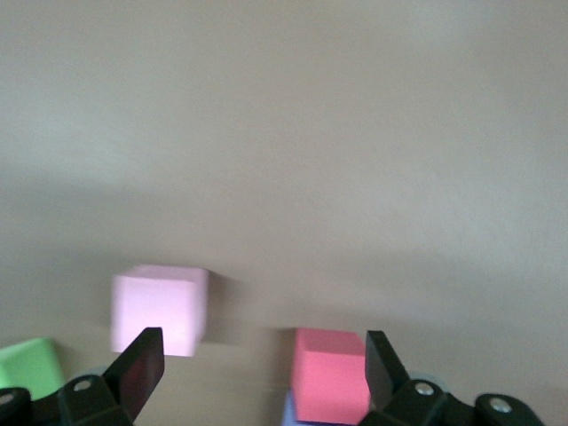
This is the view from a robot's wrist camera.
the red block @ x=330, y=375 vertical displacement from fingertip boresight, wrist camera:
down: 3.0 inches
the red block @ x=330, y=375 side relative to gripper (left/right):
right
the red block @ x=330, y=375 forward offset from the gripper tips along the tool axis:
4.1 inches
